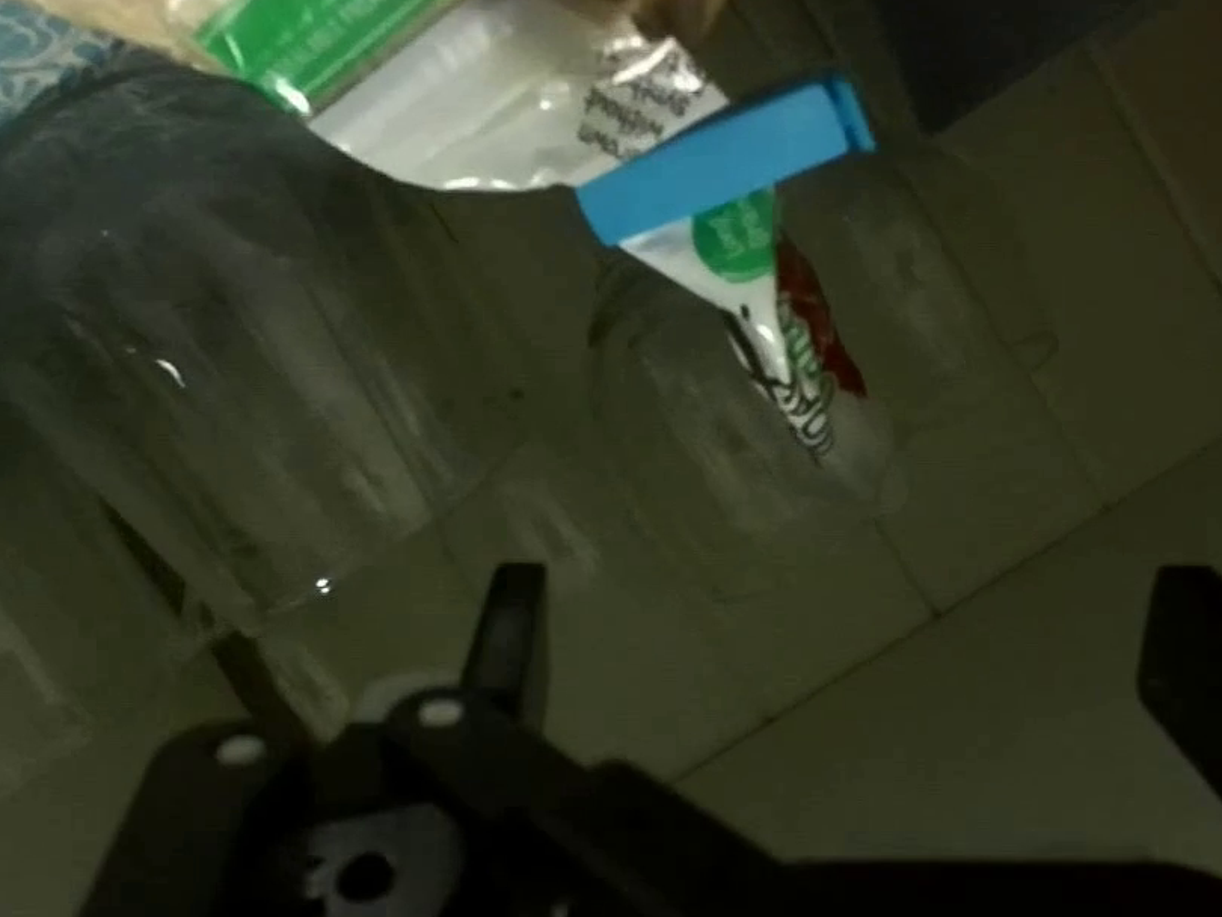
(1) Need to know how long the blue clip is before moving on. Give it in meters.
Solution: 0.053
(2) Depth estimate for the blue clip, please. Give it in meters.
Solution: 0.196
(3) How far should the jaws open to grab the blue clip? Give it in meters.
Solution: 0.015
